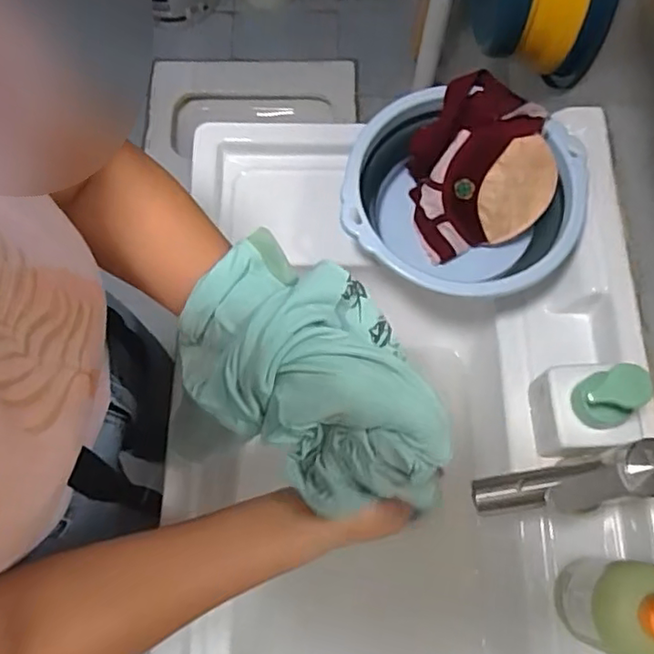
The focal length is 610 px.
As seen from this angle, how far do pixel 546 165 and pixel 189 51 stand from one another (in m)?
1.416

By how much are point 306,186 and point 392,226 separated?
113mm

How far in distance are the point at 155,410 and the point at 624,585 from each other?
42.0cm

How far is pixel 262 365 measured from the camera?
36.6 centimetres

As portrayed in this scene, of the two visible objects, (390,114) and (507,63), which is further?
(507,63)

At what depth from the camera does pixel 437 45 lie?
146.9cm

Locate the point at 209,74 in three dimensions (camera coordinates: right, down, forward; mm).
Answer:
(-329, -705, 1696)

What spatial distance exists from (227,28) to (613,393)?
5.359 ft

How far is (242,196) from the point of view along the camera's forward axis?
733 mm

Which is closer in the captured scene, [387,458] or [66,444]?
[66,444]

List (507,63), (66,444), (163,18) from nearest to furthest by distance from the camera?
1. (66,444)
2. (507,63)
3. (163,18)

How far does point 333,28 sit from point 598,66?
122.2cm

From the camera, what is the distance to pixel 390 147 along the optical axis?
0.686 metres

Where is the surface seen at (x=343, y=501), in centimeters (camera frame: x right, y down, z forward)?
(1.1, 11.2, 39.1)

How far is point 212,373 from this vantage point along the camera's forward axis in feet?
1.305

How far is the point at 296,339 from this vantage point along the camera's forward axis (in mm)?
365

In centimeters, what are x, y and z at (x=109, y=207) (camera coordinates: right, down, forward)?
(-13.4, -7.4, 37.5)

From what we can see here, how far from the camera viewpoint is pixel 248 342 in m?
0.367

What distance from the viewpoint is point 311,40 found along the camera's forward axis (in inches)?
67.74

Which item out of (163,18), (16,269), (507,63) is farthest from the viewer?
(163,18)

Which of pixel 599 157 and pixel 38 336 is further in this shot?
pixel 599 157

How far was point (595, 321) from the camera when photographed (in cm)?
64.6

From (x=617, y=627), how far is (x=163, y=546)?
33.6 cm
